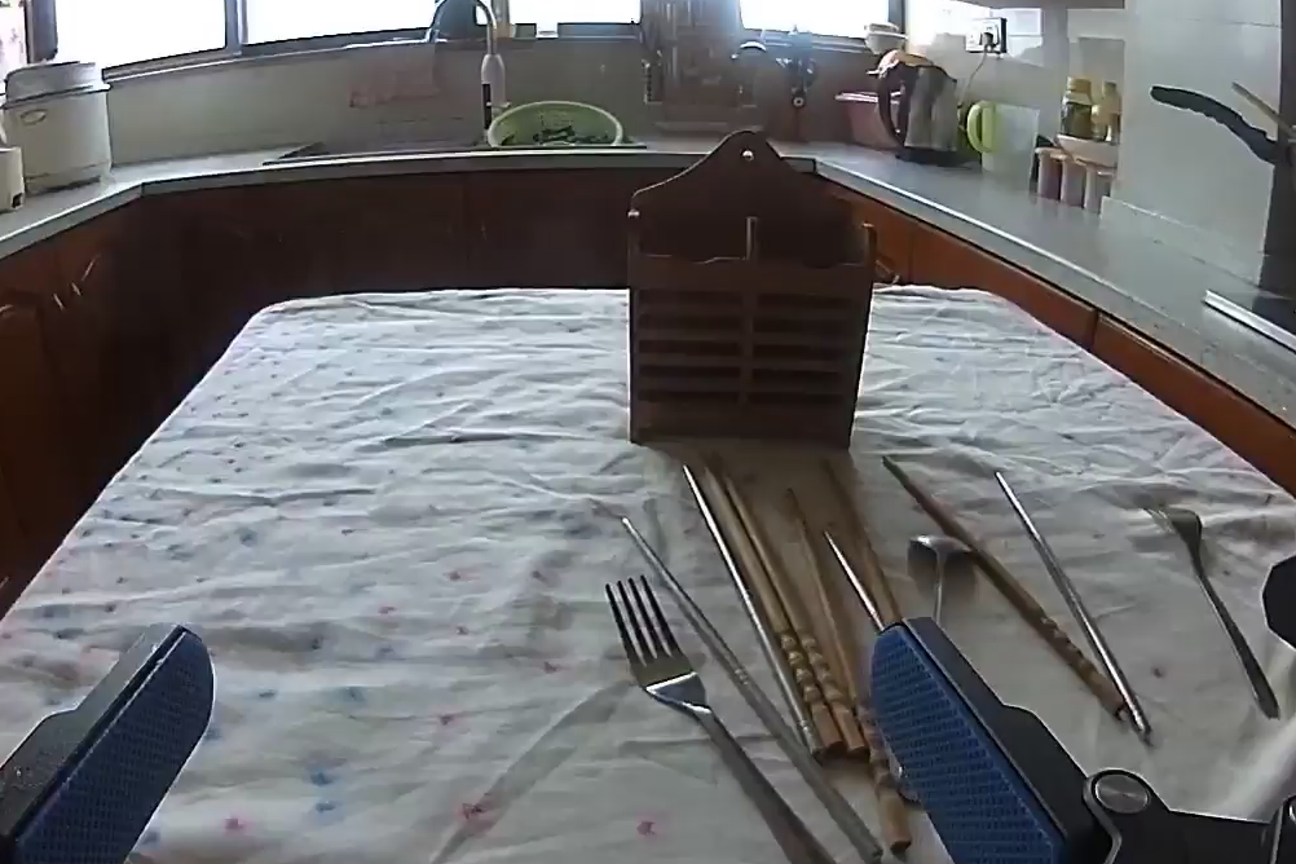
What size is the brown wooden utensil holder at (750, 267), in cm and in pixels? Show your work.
Physical size ≈ 19.4 cm
Opposite edges: (747, 438), (754, 132)
Size in pixels = sqrt((754 - 747)^2 + (438 - 132)^2) = 306 px
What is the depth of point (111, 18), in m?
2.04
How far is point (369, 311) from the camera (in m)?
0.74
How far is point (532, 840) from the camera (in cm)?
22.7
